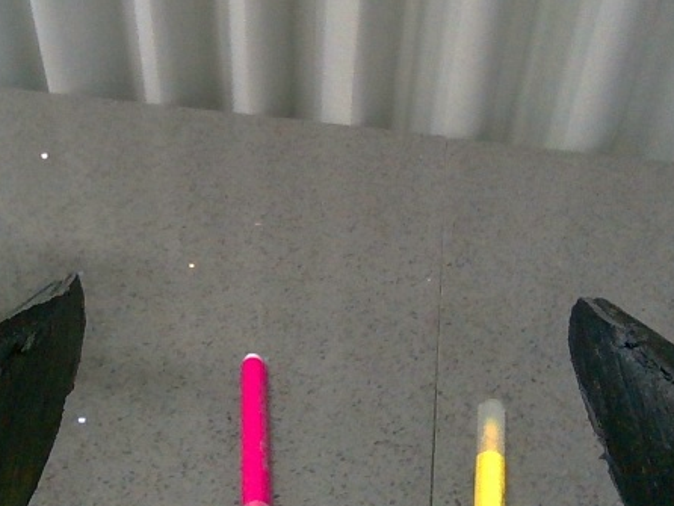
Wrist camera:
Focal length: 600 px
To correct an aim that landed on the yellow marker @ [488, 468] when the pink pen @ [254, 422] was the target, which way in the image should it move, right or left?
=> left
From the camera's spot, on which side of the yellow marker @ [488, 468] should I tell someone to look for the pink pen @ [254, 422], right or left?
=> left
